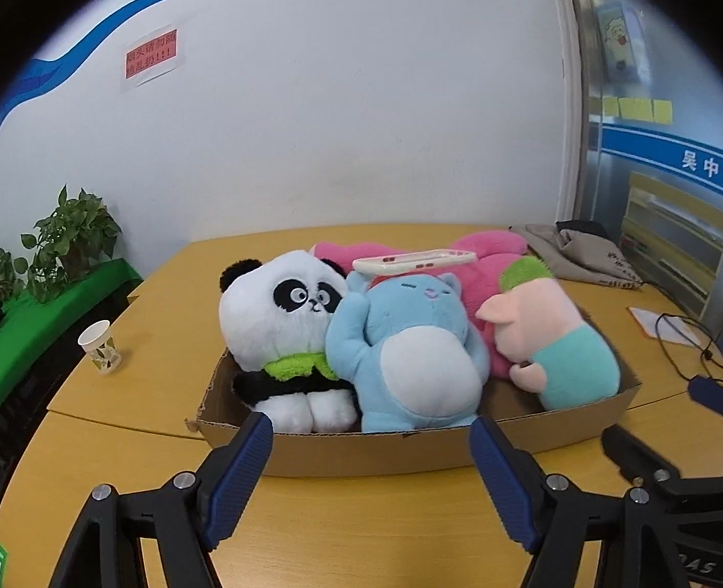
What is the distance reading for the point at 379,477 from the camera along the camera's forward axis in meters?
0.258

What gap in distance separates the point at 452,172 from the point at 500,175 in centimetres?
16.2

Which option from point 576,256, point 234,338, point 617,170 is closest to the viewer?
point 234,338

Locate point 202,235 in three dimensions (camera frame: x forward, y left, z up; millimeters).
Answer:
(970, 542, 210)

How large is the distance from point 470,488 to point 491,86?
3.304ft

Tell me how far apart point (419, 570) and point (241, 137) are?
1.036 meters

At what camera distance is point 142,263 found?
3.282ft

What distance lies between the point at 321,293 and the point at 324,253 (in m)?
0.156

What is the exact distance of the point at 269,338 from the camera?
0.276 metres

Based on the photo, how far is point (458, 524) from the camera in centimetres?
20.6

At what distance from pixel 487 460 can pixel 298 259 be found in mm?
268

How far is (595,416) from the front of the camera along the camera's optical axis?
0.228 m

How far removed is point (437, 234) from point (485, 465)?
82.6 centimetres

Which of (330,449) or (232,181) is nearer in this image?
(330,449)

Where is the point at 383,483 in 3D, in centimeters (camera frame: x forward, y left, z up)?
(25.2, -2.0, -17.4)

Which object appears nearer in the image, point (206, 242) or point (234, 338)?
point (234, 338)

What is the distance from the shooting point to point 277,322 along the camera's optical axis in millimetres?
278

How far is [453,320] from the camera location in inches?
11.54

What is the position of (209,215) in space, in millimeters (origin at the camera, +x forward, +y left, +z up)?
(936, 500, 272)

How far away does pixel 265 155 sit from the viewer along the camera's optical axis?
2.812 ft

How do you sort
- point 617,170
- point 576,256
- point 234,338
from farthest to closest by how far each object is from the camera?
point 617,170 > point 576,256 > point 234,338

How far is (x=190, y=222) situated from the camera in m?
0.942

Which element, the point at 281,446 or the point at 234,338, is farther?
the point at 234,338
